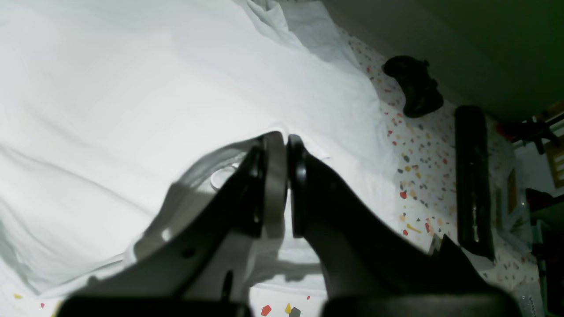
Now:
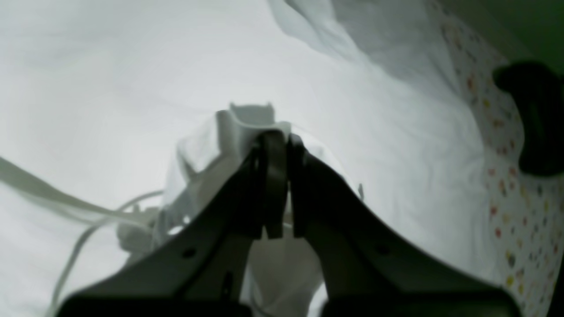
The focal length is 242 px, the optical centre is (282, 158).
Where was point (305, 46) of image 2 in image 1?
[272, 41]
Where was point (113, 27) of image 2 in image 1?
[168, 20]
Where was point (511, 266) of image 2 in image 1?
[405, 161]
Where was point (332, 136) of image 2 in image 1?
[291, 83]
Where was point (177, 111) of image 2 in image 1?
[205, 61]
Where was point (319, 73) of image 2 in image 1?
[281, 53]
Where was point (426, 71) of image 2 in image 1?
[342, 60]
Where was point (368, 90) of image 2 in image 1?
[309, 64]
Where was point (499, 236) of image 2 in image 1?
[395, 145]
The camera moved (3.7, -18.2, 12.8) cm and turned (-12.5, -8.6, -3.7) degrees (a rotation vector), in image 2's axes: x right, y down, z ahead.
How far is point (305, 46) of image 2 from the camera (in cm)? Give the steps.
Same point in image 1: (272, 41)
Lens distortion: small
Without the rotation = (272, 41) rotated by (12.5, 8.6, 3.7) degrees = (320, -34)
Shift in y = -34 - 46 = -80 px
Pixels from centre = -34 - 158 = -192 px
Depth = (focal length * move down - pixels from centre * move ahead) / shift = (242 * (-18.2) - (-192) * 12.8) / (-80) = (-4404.4 - (-2457.6)) / (-80) = -1946.8 / (-80) = 24.3 cm
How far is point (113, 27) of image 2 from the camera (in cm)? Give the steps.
Same point in image 1: (168, 20)
Lens distortion: small
Without the rotation = (168, 20) rotated by (12.5, 8.6, 3.7) degrees = (207, -57)
Shift in x = 207 - 113 = 94 px
Pixels from centre = 207 - 282 = -75 px
Depth = (focal length * move right - pixels from centre * move ahead) / shift = (242 * 3.7 - (-75) * 12.8) / 94 = (895.4 - (-960)) / 94 = 1855.4 / 94 = 19.7 cm
